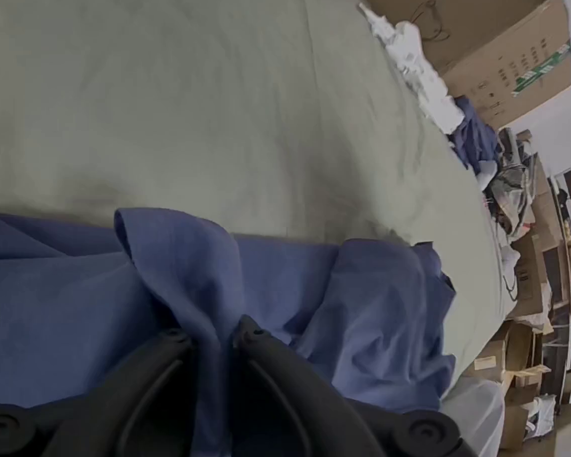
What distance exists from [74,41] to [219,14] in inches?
6.83

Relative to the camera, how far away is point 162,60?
0.196 metres

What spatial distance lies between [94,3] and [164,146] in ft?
0.579

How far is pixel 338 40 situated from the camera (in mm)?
407

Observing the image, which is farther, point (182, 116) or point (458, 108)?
point (458, 108)

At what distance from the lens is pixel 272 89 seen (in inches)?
10.39

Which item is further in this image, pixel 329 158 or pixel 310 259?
pixel 329 158

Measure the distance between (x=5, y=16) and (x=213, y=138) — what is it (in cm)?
22.9

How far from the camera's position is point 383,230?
31.2 cm

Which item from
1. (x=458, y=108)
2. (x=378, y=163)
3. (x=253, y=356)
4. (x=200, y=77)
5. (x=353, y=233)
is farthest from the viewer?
(x=458, y=108)

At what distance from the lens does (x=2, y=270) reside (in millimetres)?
90

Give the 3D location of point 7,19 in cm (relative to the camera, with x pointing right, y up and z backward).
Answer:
(-22.4, 17.6, -11.0)

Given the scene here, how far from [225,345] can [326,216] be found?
0.181 meters

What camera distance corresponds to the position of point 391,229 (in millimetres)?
323

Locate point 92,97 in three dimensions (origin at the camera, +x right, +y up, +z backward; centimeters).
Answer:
(-13.3, 9.2, -15.3)

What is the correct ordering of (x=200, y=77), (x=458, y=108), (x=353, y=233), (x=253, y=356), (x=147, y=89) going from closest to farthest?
(x=253, y=356), (x=147, y=89), (x=200, y=77), (x=353, y=233), (x=458, y=108)

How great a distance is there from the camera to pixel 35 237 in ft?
0.367

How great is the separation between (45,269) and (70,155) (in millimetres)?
79

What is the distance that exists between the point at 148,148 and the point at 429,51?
749 mm

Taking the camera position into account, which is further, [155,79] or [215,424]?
[155,79]

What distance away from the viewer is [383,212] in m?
0.321

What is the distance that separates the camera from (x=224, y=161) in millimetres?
208

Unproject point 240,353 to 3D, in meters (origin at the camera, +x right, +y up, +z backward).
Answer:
(-0.013, -0.040, -0.085)
